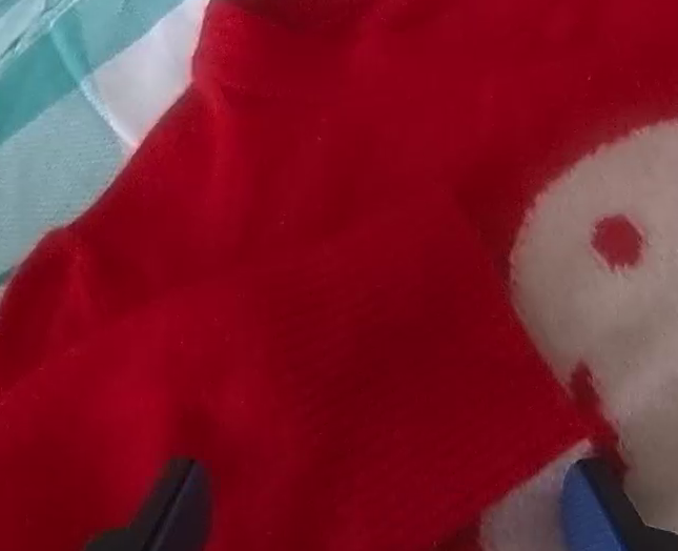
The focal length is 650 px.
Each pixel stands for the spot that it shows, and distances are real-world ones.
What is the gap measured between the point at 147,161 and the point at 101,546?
0.135 m

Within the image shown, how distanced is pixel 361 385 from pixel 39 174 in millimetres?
168

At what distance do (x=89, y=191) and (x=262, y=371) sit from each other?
113mm

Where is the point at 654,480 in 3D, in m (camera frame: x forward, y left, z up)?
(0.100, -0.055, -0.035)

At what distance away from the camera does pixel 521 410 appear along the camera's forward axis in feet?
0.365

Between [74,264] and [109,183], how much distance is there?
3.9cm

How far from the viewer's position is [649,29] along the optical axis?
14.4 centimetres

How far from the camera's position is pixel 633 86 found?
0.457ft

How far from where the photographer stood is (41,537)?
0.434ft

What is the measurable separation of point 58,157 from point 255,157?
0.338ft

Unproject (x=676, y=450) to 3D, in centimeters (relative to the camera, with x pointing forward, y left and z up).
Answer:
(10.0, -5.9, -3.1)

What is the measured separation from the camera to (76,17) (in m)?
0.281

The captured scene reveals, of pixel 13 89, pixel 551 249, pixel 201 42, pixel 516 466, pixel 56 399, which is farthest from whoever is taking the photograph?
pixel 13 89

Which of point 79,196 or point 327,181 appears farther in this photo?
point 79,196

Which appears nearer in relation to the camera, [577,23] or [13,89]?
[577,23]

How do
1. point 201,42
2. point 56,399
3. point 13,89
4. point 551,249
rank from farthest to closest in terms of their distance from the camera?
point 13,89, point 201,42, point 56,399, point 551,249

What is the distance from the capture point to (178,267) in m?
0.164

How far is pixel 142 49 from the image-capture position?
24.1 centimetres

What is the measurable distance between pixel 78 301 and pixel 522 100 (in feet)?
0.423

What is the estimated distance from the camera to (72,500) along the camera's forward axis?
0.446 feet

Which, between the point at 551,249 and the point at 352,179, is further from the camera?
the point at 352,179

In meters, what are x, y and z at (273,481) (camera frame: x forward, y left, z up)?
(0.124, 0.013, -0.040)

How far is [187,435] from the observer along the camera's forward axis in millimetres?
134
